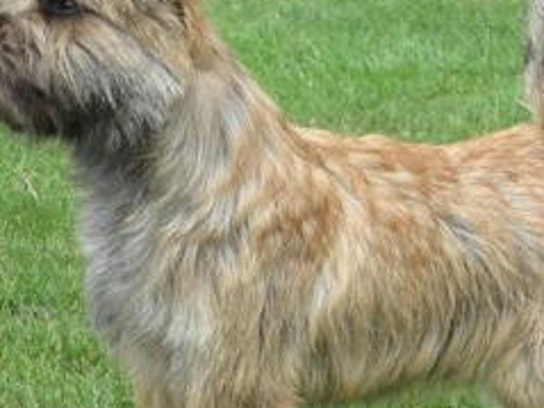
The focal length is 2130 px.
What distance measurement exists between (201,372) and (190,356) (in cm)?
3

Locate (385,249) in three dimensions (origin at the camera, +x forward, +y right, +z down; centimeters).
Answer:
(341, 18, 7)

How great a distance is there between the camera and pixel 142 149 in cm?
331

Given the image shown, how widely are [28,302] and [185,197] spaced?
150 centimetres

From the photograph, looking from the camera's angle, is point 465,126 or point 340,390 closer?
point 340,390

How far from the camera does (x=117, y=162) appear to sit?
3.34 m

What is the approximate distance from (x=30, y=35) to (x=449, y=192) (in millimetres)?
763

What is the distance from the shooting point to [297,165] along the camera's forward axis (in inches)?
132

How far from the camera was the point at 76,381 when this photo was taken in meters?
4.20

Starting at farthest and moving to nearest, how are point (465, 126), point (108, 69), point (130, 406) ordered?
point (465, 126) → point (130, 406) → point (108, 69)

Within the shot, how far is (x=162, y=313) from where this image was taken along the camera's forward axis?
3323 millimetres

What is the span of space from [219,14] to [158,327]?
4.71 metres

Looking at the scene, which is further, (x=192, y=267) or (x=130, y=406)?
(x=130, y=406)

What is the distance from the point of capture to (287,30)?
762 centimetres

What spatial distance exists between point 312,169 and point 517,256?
15.1 inches

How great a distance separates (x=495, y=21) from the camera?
795 centimetres

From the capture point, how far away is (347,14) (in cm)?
794

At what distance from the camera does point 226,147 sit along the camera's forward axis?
330 cm

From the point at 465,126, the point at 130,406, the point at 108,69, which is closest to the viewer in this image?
the point at 108,69

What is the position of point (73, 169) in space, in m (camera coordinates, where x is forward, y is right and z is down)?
(3.43, -0.32, -0.06)

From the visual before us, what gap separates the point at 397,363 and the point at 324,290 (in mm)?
213

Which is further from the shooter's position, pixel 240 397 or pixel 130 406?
pixel 130 406

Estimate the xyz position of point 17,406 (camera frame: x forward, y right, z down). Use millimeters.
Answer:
(4067, -489, 390)
